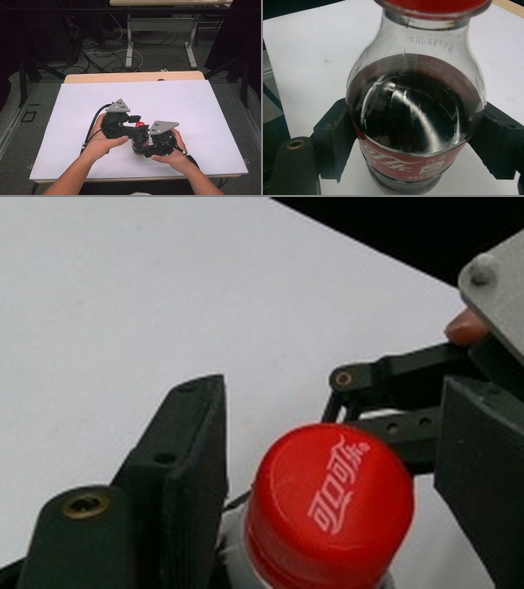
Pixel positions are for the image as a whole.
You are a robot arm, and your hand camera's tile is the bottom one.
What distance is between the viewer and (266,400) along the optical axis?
0.368 meters

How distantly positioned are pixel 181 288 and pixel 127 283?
0.135 feet

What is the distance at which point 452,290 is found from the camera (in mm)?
493

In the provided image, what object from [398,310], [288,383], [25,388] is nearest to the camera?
[25,388]

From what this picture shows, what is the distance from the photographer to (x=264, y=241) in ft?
1.612

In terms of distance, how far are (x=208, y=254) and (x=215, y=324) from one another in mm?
89

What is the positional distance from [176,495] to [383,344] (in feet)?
1.222

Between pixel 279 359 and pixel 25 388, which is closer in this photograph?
pixel 25 388

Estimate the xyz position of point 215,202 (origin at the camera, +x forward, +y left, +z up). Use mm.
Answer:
(522, 44, 184)

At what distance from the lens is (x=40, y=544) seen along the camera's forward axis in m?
0.064

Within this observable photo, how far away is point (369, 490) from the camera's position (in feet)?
0.297

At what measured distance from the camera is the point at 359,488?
0.297 feet

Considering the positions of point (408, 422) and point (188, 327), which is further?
point (188, 327)

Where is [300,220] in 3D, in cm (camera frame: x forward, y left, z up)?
(52.8, -4.0, 17.1)

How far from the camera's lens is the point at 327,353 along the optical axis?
1.340 feet

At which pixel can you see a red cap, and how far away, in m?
(329, 512), 0.087 m

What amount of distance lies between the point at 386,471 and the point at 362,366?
3.42 inches

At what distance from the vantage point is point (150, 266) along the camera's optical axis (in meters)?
0.441
